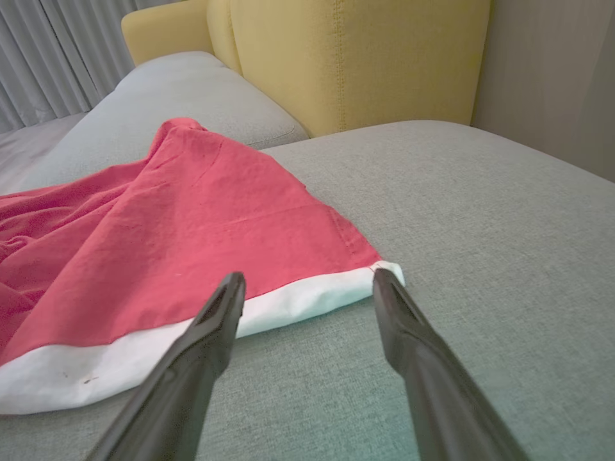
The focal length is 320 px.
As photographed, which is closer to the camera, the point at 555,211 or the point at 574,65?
the point at 555,211

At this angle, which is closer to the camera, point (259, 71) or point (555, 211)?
point (555, 211)

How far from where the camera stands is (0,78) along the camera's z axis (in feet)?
9.07

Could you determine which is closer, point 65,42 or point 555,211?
point 555,211

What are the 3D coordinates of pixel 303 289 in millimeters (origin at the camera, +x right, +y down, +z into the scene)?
(-2, 34, 179)

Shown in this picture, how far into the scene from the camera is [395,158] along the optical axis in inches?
13.59

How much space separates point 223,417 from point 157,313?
0.230 ft

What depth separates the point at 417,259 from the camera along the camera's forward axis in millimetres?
211

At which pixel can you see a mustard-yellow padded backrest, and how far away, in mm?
(355,57), 526 mm

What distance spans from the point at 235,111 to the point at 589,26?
0.60 metres

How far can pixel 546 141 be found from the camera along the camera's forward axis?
54.8cm

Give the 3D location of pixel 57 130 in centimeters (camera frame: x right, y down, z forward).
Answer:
(-203.5, -81.2, 257.6)

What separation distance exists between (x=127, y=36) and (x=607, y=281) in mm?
2985

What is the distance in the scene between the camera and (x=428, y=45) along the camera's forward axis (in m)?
0.54

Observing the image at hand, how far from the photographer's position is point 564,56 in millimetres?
484

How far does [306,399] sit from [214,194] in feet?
0.53

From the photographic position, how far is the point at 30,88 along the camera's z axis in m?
2.87

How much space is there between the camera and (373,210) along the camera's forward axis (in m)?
0.26
